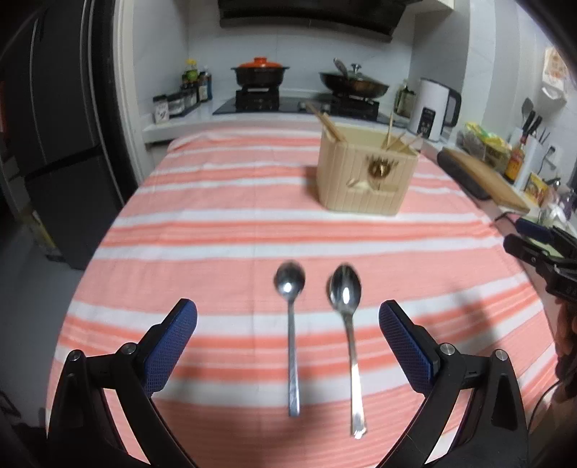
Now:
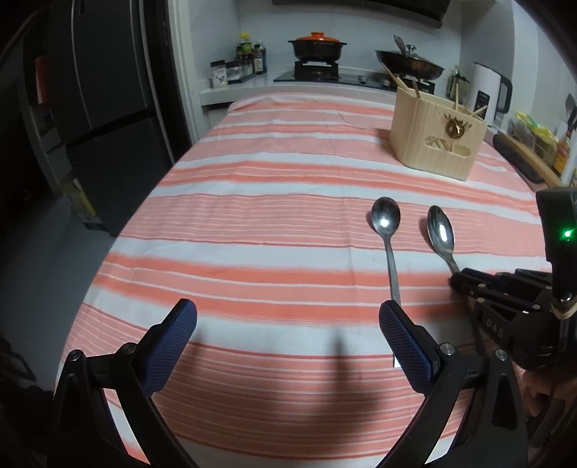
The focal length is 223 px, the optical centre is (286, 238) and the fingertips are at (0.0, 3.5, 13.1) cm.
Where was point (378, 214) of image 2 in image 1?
[282, 279]
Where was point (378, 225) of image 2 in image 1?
[281, 290]
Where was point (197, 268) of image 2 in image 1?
[133, 334]
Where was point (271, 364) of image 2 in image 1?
[190, 411]
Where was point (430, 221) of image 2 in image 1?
[335, 282]
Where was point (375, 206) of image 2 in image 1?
[279, 271]
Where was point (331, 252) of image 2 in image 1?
[237, 318]
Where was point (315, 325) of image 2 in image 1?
[221, 383]
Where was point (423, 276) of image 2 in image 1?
[322, 337]
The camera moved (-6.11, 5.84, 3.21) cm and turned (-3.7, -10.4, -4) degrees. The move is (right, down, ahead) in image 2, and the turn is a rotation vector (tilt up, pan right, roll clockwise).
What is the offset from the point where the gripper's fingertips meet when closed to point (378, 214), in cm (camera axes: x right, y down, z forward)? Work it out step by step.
Same point in image 1: (282, 279)
Lens distortion: too large to triangulate
Depth ~ 22.6 cm
Right of the camera ~ 10.0 cm
Down from the camera ~ -2.5 cm
Offset = (right, down, depth) - fingertips = (10.0, -2.5, 22.6) - (0.0, 3.5, 13.1) = (10.0, -6.0, 9.5) cm
Between the fingers? no
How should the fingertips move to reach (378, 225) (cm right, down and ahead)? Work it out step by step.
Same point in image 1: (281, 290)
Lens distortion: too large to triangulate
Depth ~ 22.5 cm
Right of the camera ~ 9.8 cm
Down from the camera ~ -1.4 cm
Offset = (right, down, depth) - fingertips = (9.8, -1.4, 22.5) - (0.0, 3.5, 13.1) = (9.8, -4.9, 9.4) cm
Between the fingers? no
